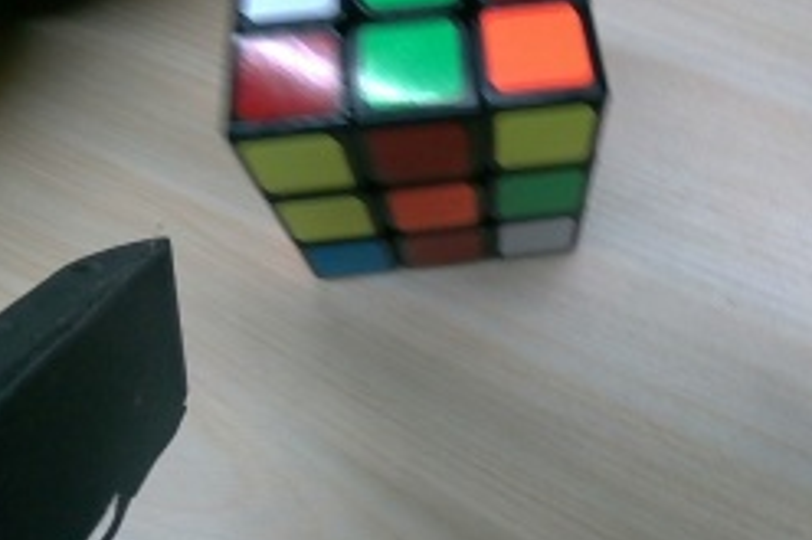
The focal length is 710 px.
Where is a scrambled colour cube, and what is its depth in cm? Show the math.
Pixel: (414, 50)
Endpoints: (231, 80), (593, 44)
Span in pixels = √((593 − 231)² + (80 − 44)²) = 364 px
Physical span ≈ 5.5 cm
Distance = focal length × physical span ÷ span in pixels = 710 × 5.5 ÷ 364 = 10.7 cm
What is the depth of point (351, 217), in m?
0.128
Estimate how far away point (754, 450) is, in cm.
13.4
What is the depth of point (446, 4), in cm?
11.2
